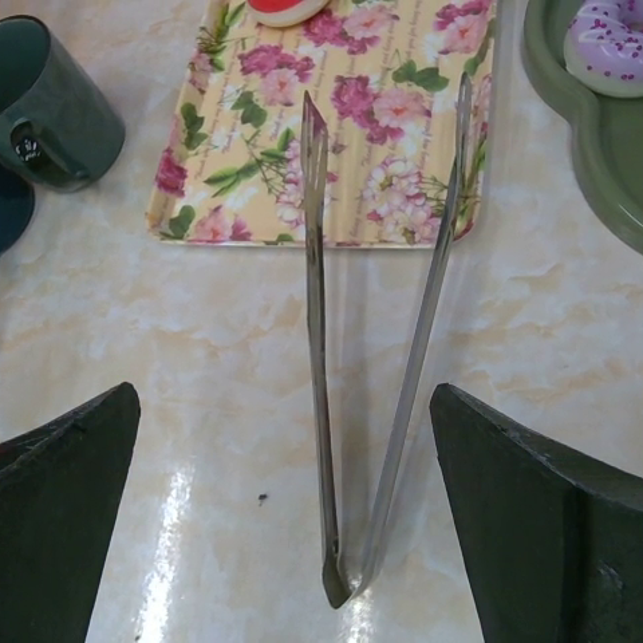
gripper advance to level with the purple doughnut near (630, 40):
20 centimeters
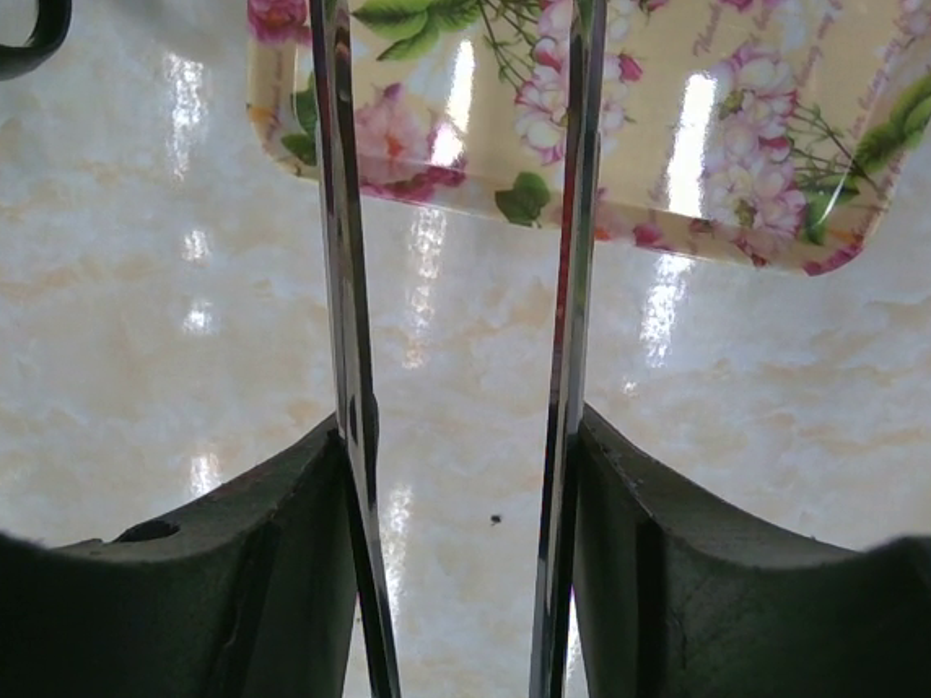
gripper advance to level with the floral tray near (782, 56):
11 centimeters
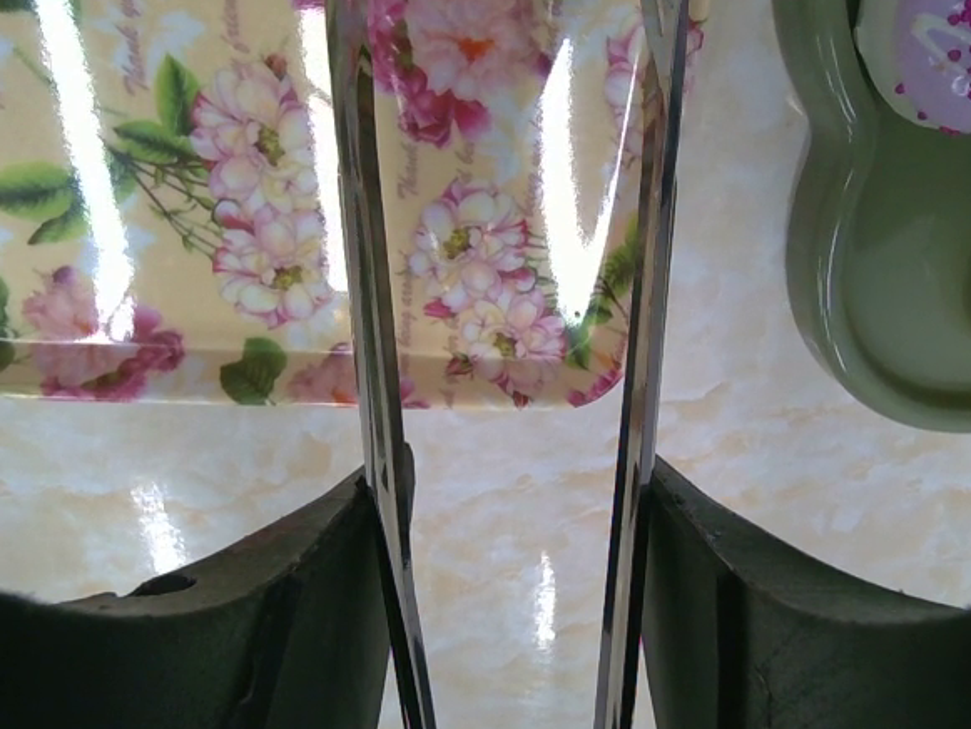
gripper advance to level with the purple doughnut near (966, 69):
7 centimeters
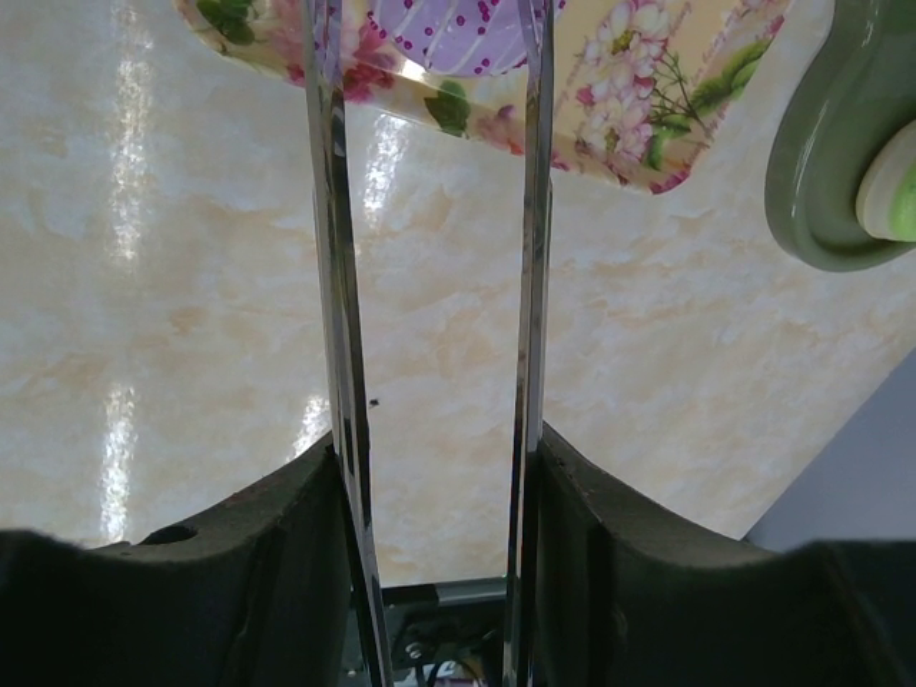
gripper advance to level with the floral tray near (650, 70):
15 centimeters
